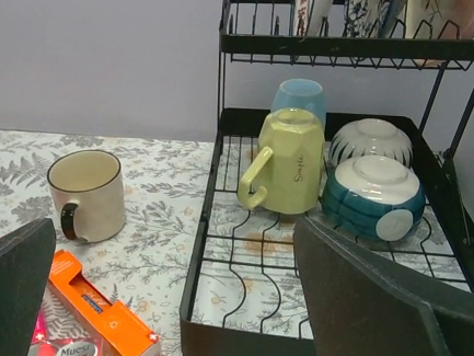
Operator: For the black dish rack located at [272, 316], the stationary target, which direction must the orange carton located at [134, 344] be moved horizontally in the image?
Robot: Right.
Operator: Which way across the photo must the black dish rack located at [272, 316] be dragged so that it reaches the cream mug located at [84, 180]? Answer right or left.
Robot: Left.
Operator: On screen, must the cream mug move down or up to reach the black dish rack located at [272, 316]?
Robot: Down.
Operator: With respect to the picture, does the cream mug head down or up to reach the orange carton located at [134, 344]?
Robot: Down.
